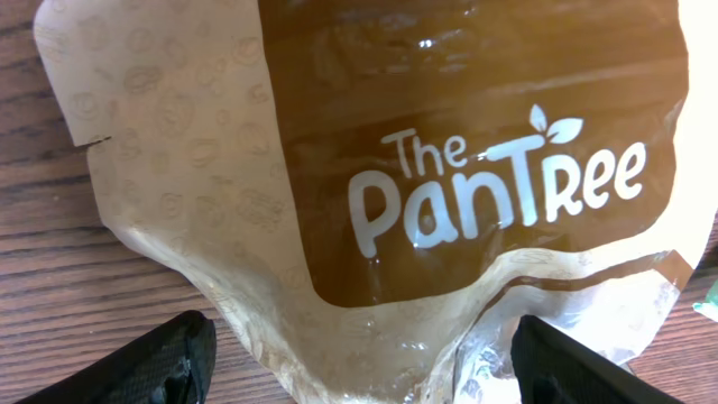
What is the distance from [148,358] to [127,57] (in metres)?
0.06

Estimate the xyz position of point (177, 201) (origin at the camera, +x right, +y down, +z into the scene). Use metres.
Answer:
(-0.041, 0.000, 0.081)

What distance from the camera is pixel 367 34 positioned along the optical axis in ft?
0.23

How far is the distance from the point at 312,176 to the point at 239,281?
0.103ft

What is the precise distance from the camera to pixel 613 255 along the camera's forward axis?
0.09 metres

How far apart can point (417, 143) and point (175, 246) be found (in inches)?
2.36

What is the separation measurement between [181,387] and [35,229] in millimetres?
55

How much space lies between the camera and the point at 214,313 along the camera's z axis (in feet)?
0.36

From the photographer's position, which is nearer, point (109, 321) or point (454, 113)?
point (454, 113)

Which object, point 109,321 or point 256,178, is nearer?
point 256,178

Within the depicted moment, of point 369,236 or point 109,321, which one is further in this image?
point 109,321

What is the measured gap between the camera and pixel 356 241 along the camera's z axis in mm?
82

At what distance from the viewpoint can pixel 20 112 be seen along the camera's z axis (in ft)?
0.26

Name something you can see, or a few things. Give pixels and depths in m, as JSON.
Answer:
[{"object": "bag", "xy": [361, 350], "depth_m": 0.088}]

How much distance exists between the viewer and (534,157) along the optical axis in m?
0.08

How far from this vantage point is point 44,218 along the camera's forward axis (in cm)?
9.0

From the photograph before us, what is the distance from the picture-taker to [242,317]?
0.10 m

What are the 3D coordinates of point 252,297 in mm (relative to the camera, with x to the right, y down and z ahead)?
(-26, 23, 89)
